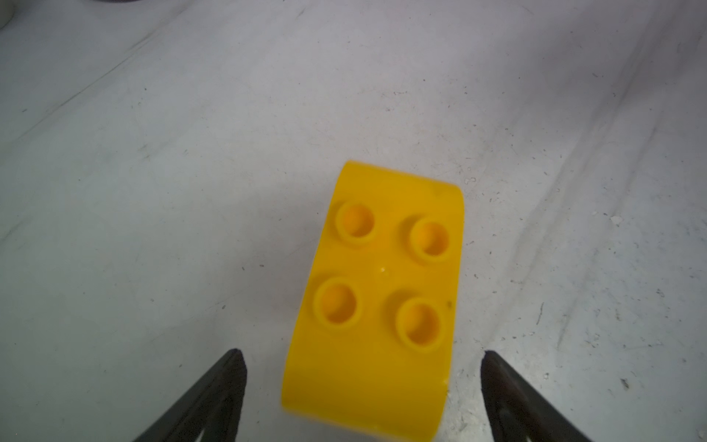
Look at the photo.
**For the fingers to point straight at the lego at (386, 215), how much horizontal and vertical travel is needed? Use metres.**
0.006 m to the right, 0.058 m up.

